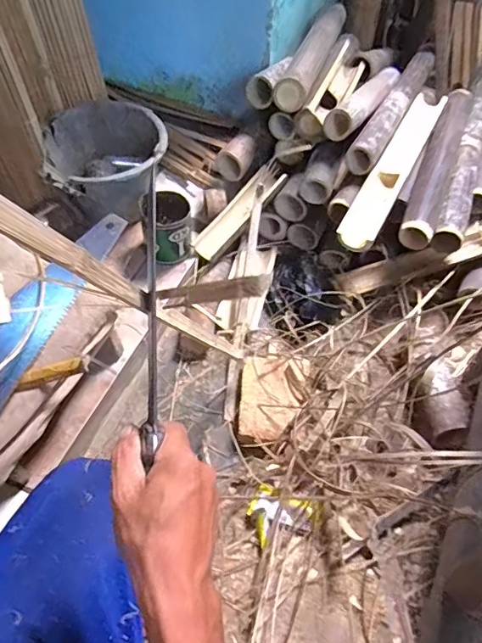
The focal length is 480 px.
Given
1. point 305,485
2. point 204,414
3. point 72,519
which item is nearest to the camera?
point 72,519

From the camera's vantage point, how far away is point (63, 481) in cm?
55.1

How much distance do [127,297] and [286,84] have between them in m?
0.726

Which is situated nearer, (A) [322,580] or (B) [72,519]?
(B) [72,519]

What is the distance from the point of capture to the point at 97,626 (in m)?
0.476

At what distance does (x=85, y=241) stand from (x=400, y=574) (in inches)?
28.68

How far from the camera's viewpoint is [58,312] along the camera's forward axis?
2.351ft

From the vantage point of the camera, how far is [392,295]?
931 mm

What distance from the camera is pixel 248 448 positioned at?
0.793 m

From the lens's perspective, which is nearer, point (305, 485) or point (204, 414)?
point (305, 485)

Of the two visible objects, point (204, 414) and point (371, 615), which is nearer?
point (371, 615)

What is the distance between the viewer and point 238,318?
923 millimetres

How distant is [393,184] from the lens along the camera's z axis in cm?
92.8

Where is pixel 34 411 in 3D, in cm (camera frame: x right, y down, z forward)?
(-29.0, 12.7, 67.4)

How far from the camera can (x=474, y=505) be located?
66.1 cm

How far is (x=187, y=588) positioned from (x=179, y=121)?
1.127m

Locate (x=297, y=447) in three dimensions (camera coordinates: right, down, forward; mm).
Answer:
(90, 202, 771)

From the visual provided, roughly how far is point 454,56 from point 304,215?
0.704 meters

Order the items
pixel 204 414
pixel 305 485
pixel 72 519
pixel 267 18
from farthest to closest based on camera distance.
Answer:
1. pixel 267 18
2. pixel 204 414
3. pixel 305 485
4. pixel 72 519

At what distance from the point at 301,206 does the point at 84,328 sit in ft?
1.725

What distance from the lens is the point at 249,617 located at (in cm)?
67.8

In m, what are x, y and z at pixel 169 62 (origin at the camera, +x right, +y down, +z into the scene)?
(-0.174, -0.627, 1.164)

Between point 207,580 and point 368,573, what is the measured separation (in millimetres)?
488
